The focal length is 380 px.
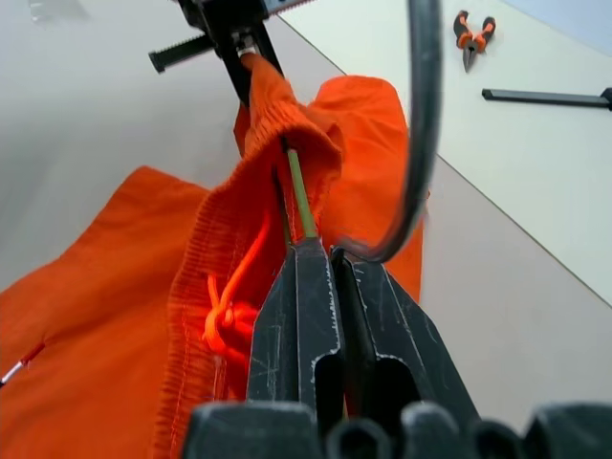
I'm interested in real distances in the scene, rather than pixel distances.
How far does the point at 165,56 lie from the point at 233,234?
0.509ft

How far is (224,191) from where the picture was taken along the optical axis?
13.7cm

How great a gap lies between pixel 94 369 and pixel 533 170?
393 mm

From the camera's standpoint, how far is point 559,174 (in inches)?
14.37

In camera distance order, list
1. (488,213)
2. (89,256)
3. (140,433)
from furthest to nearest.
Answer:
1. (488,213)
2. (89,256)
3. (140,433)

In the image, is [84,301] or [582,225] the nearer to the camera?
[84,301]

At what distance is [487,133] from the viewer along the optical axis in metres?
0.398

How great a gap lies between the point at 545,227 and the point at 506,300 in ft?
0.308

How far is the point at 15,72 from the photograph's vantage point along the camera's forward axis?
39.1cm

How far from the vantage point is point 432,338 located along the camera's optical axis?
64 mm

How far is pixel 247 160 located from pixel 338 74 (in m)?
0.355

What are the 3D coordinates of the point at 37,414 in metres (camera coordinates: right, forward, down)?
(-0.127, 0.180, 0.091)

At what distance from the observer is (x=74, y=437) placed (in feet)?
0.572

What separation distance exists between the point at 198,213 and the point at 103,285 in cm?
12.1

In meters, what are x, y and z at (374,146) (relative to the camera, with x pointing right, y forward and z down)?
(0.058, 0.310, -0.064)

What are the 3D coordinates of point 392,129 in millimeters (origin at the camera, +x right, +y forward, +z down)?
(78, 330, -83)

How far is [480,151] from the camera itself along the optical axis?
37.7cm

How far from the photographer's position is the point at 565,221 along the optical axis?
325 millimetres

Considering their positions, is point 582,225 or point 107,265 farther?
point 582,225

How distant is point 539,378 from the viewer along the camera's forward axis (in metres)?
0.235

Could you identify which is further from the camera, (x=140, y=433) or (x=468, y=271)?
(x=468, y=271)

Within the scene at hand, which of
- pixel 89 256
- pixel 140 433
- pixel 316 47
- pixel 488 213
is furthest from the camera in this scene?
pixel 316 47

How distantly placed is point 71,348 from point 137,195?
0.104 m
